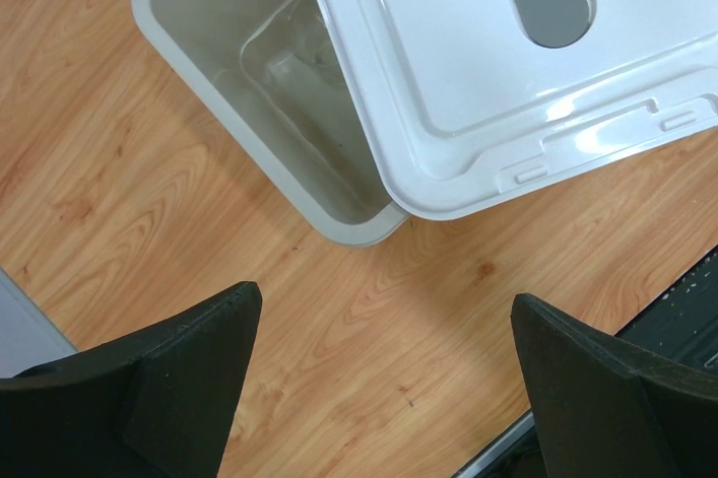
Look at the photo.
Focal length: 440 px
I need to move sideways to line up with the white lid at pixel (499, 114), and the move is 6 cm to the right.
Counting only the direction the gripper points, the white lid is ahead of the jaw tips by 11 cm.
